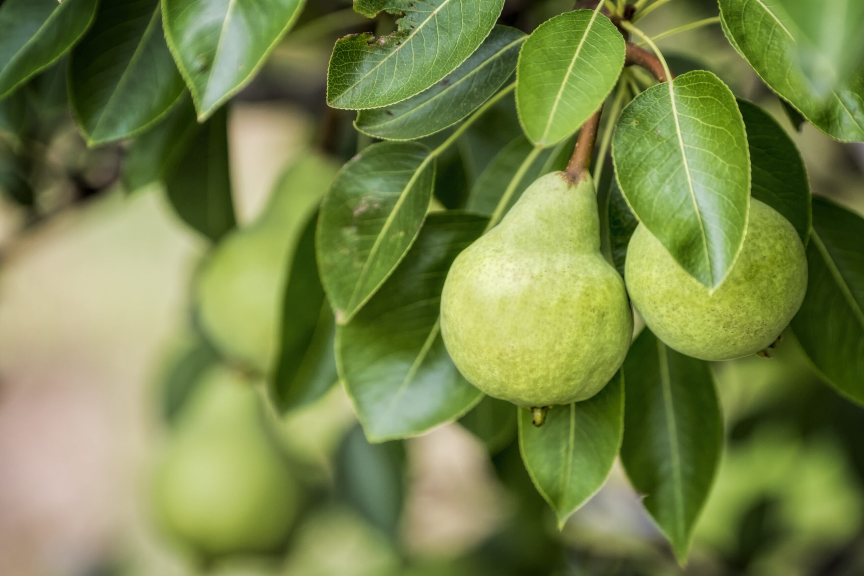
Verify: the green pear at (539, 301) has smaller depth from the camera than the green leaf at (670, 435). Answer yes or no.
Yes
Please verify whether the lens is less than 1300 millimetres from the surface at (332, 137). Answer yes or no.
Yes
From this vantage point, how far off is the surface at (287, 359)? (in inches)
Approximately 20.0 inches.
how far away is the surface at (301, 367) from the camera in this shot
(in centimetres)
51.4 centimetres.
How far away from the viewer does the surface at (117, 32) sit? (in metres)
0.457 metres from the camera.
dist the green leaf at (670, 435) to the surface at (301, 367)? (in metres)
I'd say 0.163 metres.
